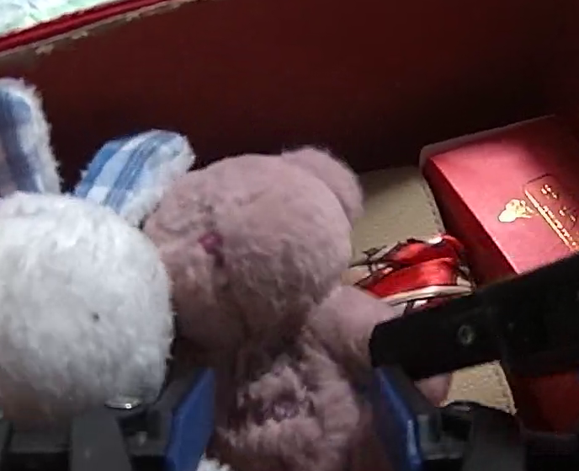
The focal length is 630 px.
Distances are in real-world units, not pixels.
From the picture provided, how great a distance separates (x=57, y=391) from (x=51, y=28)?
0.12 meters

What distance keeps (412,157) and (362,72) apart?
63mm

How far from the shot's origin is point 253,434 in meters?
0.17

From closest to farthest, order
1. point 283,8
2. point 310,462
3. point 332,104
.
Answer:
1. point 310,462
2. point 283,8
3. point 332,104

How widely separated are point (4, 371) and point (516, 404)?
0.18 m

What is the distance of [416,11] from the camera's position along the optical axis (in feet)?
0.76

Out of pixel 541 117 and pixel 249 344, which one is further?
pixel 541 117

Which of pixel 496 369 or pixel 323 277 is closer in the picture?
pixel 323 277

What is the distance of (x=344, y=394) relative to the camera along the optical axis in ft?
0.57

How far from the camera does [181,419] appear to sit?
0.368 feet

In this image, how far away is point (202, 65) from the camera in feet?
0.68

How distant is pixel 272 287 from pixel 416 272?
0.09 meters

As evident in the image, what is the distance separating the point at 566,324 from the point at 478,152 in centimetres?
18.8

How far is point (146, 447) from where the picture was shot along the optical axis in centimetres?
10.1

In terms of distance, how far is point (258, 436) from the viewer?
0.17 m

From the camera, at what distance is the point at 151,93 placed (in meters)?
0.20

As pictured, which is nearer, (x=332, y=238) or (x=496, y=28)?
(x=332, y=238)

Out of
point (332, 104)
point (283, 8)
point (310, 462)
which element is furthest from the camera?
point (332, 104)

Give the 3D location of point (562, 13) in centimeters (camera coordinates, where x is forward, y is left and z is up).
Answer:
(25.6, -12.5, 10.2)

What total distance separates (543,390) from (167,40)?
0.19 m

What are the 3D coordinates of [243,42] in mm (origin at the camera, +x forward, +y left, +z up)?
(209, 16, 66)

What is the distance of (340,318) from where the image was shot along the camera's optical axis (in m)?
0.18

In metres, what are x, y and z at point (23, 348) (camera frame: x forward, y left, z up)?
(0.119, 0.055, -0.023)
